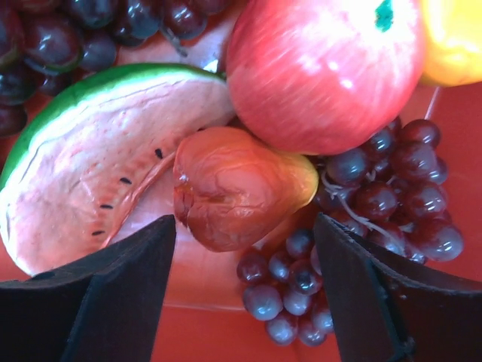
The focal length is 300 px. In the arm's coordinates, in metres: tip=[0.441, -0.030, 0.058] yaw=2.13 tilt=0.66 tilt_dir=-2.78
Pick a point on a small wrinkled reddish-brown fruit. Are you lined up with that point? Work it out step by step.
Small wrinkled reddish-brown fruit: at (233, 188)
Spot straight below the gripper: (244, 221)
Error right in the picture ≈ -0.008 m
Error up in the picture ≈ 0.023 m
Picture right, in the arm's axes = (cos(yaw), sin(yaw)) = (cos(2.13), sin(2.13)) = (-0.531, 0.848)
Picture up, in the arm's axes = (-sin(yaw), cos(yaw)) = (-0.848, -0.531)
Move = error right × picture right + error up × picture up = -0.008 × (-0.531, 0.848) + 0.023 × (-0.848, -0.531) = (-0.015, -0.019) m
Target = tip + move = (0.441, -0.030) + (-0.015, -0.019) = (0.426, -0.049) m
Length of the move = √((-0.015)² + (-0.019)²) = 0.024 m
Lined up (within 0.02 m)? 0.024 ≥ 0.02, so no
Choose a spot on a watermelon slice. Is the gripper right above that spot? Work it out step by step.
Watermelon slice: at (98, 151)
Spot straight below the gripper: (244, 221)
Error right in the picture ≈ -0.067 m
Error up in the picture ≈ 0.037 m
Picture right, in the arm's axes = (cos(yaw), sin(yaw)) = (cos(2.13), sin(2.13)) = (-0.531, 0.848)
Picture up, in the arm's axes = (-sin(yaw), cos(yaw)) = (-0.848, -0.531)
Move = error right × picture right + error up × picture up = -0.067 × (-0.531, 0.848) + 0.037 × (-0.848, -0.531) = (0.004, -0.076) m
Target = tip + move = (0.441, -0.030) + (0.004, -0.076) = (0.445, -0.106) m
Length of the move = √(0.004² + (-0.076)²) = 0.076 m
Lined up (within 0.02 m)? 0.076 ≥ 0.02, so no
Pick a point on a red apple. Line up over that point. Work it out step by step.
Red apple: at (323, 68)
Spot straight below the gripper: (244, 221)
Error right in the picture ≈ 0.021 m
Error up in the picture ≈ 0.068 m
Picture right, in the arm's axes = (cos(yaw), sin(yaw)) = (cos(2.13), sin(2.13)) = (-0.531, 0.848)
Picture up, in the arm's axes = (-sin(yaw), cos(yaw)) = (-0.848, -0.531)
Move = error right × picture right + error up × picture up = 0.021 × (-0.531, 0.848) + 0.068 × (-0.848, -0.531) = (-0.069, -0.018) m
Target = tip + move = (0.441, -0.030) + (-0.069, -0.018) = (0.372, -0.048) m
Length of the move = √((-0.069)² + (-0.018)²) = 0.071 m
Lined up before the move (within 0.02 m)? 0.071 ≥ 0.02, so no
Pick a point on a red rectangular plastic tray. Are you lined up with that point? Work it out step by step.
Red rectangular plastic tray: at (211, 336)
Spot straight below the gripper: (244, 221)
Error right in the picture ≈ -0.018 m
Error up in the picture ≈ -0.082 m
Picture right, in the arm's axes = (cos(yaw), sin(yaw)) = (cos(2.13), sin(2.13)) = (-0.531, 0.848)
Picture up, in the arm's axes = (-sin(yaw), cos(yaw)) = (-0.848, -0.531)
Move = error right × picture right + error up × picture up = -0.018 × (-0.531, 0.848) + (-0.082) × (-0.848, -0.531) = (0.079, 0.028) m
Target = tip + move = (0.441, -0.030) + (0.079, 0.028) = (0.520, -0.002) m
Length of the move = √(0.079² + 0.028²) = 0.084 m
Lined up (within 0.02 m)? 0.084 ≥ 0.02, so no
